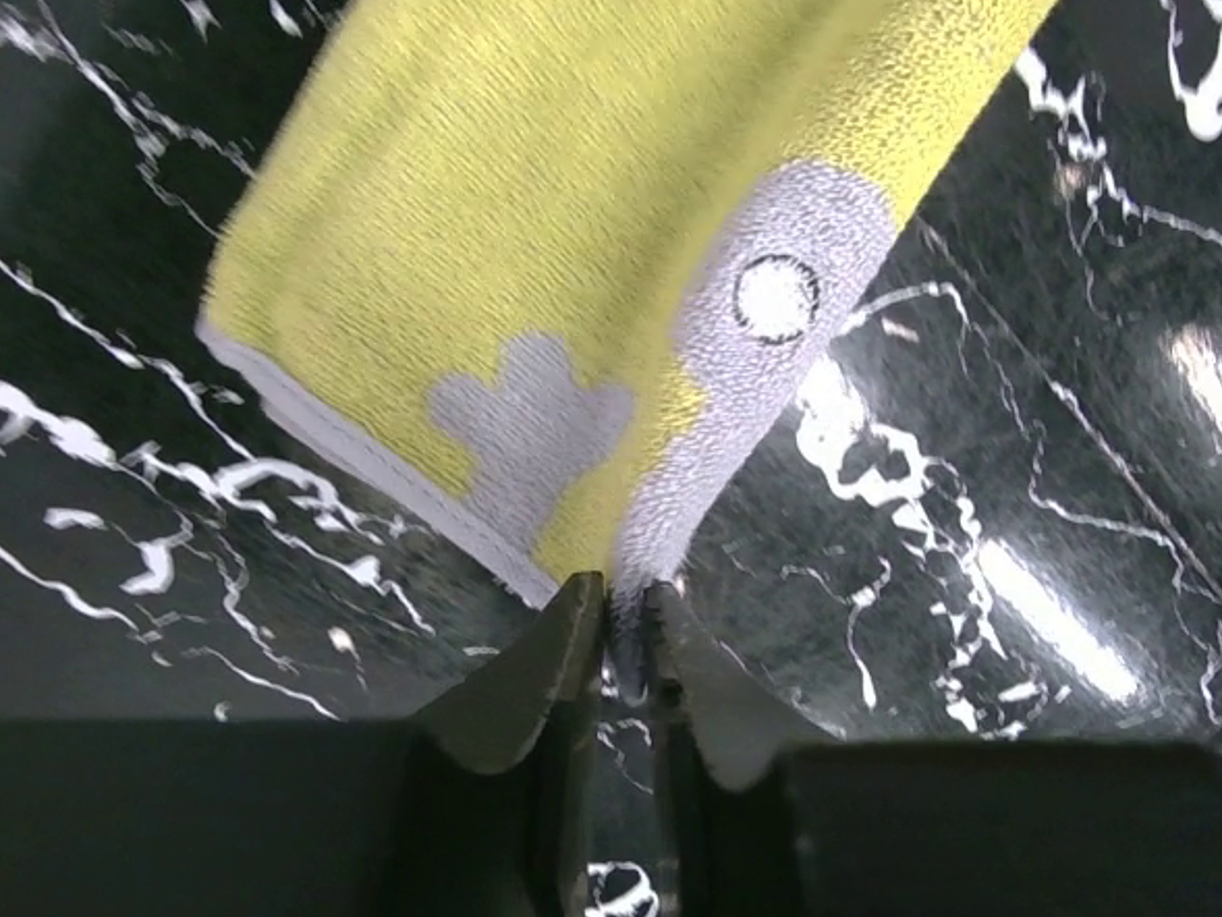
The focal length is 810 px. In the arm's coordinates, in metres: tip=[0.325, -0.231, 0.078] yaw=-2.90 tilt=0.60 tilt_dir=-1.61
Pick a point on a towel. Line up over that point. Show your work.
Towel: pixel (550, 239)
Going straight down, the gripper lands at: (623, 600)
Offset right in the picture ~ -0.009 m
Offset up in the picture ~ 0.064 m
Picture right, in the arm's axes = (cos(yaw), sin(yaw)) = (cos(-2.90), sin(-2.90)) = (-0.971, -0.239)
Picture up, in the arm's axes = (-sin(yaw), cos(yaw)) = (0.239, -0.971)
Move = offset right * picture right + offset up * picture up = -0.009 * (-0.971, -0.239) + 0.064 * (0.239, -0.971) = (0.024, -0.060) m
Goal = tip + move = (0.325, -0.231) + (0.024, -0.060) = (0.349, -0.291) m
Length of the move = sqrt(0.024**2 + (-0.060)**2) = 0.065 m
Already lined up (within 0.02 m)? 0.065 >= 0.02, so no
